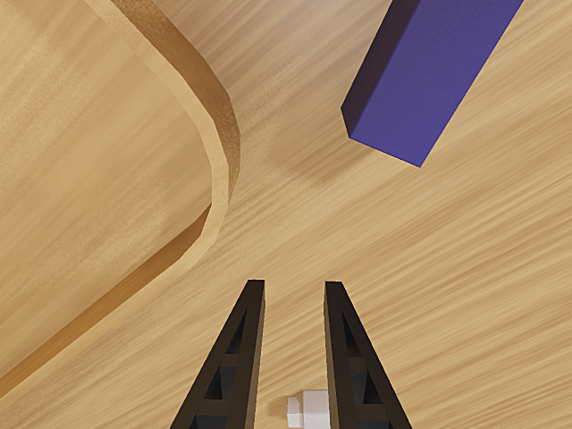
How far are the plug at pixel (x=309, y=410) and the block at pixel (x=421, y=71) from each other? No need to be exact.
Around 19 cm, point to point.
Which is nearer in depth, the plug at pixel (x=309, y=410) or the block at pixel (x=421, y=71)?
The block is in front.
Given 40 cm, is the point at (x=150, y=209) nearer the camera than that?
yep
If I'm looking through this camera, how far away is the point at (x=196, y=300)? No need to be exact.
Around 23 cm.
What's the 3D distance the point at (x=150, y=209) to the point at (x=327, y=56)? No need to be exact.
Somewhere around 10 cm.
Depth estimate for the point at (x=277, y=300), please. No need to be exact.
Somewhere near 23 cm.
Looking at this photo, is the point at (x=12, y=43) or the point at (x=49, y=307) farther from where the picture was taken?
The point at (x=49, y=307) sits farther back.
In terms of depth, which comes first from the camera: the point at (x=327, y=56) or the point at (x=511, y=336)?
The point at (x=327, y=56) is nearer the lens.
